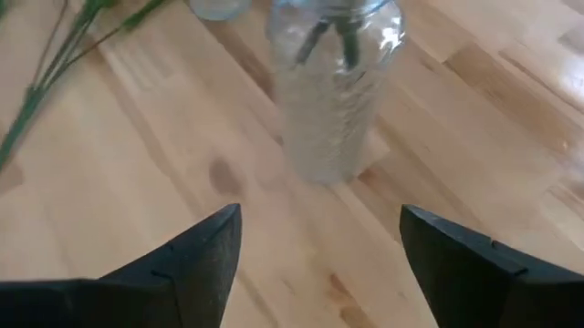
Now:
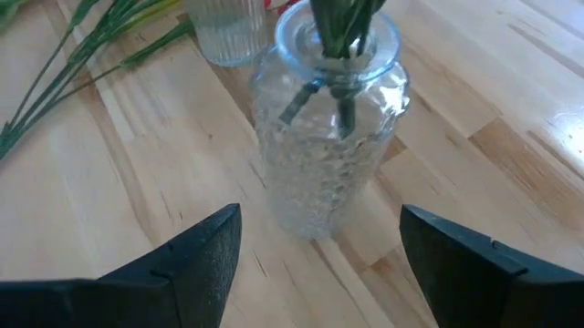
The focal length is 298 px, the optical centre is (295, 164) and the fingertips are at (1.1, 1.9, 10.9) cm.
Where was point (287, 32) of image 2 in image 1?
out of view
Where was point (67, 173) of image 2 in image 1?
[87, 127]
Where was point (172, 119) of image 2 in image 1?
[173, 72]
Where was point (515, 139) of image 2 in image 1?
[486, 60]
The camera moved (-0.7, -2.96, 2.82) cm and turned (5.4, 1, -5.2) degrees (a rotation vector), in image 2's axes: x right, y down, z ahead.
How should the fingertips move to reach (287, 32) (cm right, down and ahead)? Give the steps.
Same point in image 1: out of view, so can't triangulate
Estimated depth ≈ 9.7 cm
Right of the camera = (x − centre x) × depth / focal length = (287 − 295) × 9.7 / 298 = -0.3 cm
Down from the camera = (y − centre y) × depth / focal length = (32 − 164) × 9.7 / 298 = -4.3 cm
From the fingertips = (right, down, depth) − fingertips = (-0.3, -4.3, 9.7) − (1.1, 1.9, 10.9) = (-1.4, -6.2, -1.2) cm
Is that point where the fingertips would close? no
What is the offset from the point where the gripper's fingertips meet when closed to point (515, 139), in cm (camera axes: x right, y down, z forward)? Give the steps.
Same point in image 1: (486, 60)
Lens distortion: small
Without the rotation = (486, 60) rotated by (-5.4, -1, 5.2) degrees = (481, 108)
Disparity in x = 481 − 515 = -34 px
Pixels from centre = 481 − 295 = 186 px
Depth = (focal length × move right − pixels from centre × move ahead) / disparity = (298 × (-0.7) − 186 × 2.82) / (-34) = (-208.6 − 524.52) / (-34) = -733.12 / (-34) = 21.6 cm
Right of the camera ≈ 16.1 cm
Down from the camera ≈ -1.8 cm
From the fingertips = (right, down, depth) − fingertips = (16.1, -1.8, 21.6) − (1.1, 1.9, 10.9) = (15.0, -3.7, 10.7) cm
Is that point where the fingertips would close? no
